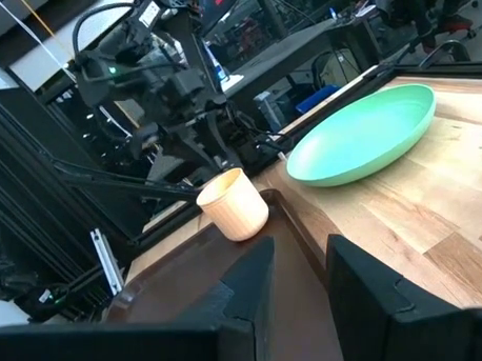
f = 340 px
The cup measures 82 millimeters across.
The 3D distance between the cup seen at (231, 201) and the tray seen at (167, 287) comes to 196 millimeters.
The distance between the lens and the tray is 567 millimeters.
